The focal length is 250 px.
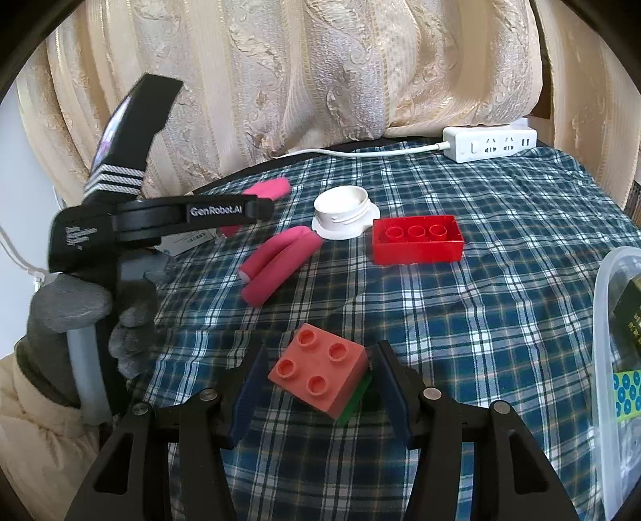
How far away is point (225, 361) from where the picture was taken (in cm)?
15.4

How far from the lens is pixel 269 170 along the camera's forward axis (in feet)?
1.27

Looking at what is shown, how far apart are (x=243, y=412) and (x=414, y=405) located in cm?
5.9

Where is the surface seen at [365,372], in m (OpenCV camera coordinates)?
(0.020, 0.042, 0.108)

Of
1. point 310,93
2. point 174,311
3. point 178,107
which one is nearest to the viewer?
point 174,311

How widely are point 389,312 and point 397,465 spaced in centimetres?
8.9

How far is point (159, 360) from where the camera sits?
16.8cm

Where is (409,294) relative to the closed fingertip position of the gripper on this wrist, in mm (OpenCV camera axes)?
(55, -29, 23)

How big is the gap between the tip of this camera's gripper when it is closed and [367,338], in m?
0.03

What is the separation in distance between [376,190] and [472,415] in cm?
23.5

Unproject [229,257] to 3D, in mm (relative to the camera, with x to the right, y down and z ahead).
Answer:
(-93, -25, 236)

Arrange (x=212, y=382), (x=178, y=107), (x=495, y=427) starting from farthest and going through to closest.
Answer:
(x=178, y=107) → (x=212, y=382) → (x=495, y=427)

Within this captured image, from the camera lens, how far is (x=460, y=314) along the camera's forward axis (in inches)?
5.18

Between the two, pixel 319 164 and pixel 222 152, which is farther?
pixel 222 152

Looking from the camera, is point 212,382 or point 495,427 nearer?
point 495,427

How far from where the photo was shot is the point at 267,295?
168mm

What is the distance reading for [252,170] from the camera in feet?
1.34

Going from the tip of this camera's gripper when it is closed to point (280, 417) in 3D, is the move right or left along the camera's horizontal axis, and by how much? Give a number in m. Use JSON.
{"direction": "left", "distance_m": 0.024}

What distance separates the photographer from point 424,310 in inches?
5.56

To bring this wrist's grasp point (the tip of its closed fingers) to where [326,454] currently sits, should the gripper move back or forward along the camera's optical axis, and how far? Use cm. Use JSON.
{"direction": "back", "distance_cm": 2.8}

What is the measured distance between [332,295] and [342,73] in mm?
281

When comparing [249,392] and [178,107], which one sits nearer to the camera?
[249,392]

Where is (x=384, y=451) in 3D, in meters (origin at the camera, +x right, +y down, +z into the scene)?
(0.030, 0.081, 0.096)

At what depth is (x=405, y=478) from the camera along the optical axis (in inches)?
3.27

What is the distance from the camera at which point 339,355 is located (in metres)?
0.10

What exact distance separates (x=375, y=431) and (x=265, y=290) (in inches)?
4.41

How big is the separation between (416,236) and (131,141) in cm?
17.8
